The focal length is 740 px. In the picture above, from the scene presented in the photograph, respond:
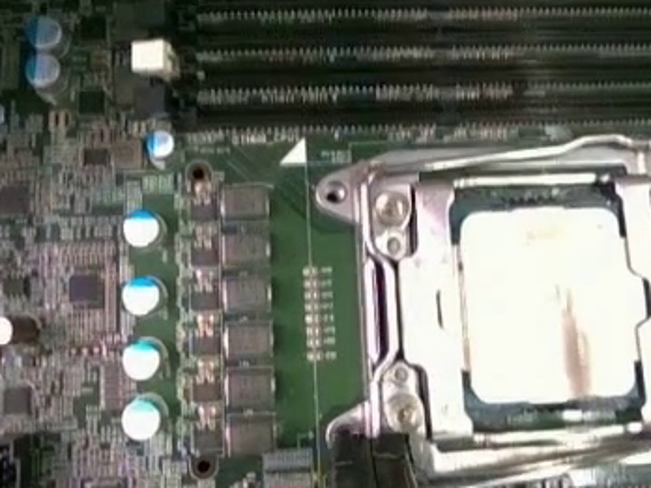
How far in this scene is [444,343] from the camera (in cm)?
17.2

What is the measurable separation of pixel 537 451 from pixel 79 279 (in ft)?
0.370

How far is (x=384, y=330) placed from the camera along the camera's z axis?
6.85 inches

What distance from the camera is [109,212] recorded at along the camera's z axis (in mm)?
175

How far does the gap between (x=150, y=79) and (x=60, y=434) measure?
0.082 m

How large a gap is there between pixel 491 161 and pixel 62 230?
10.3 cm

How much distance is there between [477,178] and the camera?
0.584 feet

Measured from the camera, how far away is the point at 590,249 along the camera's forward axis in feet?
0.574

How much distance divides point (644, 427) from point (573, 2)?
0.106 metres

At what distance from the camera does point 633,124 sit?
0.611ft

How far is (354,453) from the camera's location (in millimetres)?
148

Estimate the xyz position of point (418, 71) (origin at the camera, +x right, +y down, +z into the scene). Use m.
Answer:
(0.023, -0.043, 0.182)

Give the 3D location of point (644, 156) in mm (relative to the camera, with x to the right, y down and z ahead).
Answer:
(79, -22, 183)

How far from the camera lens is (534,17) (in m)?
0.186

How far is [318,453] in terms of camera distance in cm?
17.2

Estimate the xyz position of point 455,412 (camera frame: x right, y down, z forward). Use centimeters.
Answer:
(2.9, 3.7, 17.0)

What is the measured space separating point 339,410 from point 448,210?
5.3 centimetres

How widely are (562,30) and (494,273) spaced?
0.218 feet
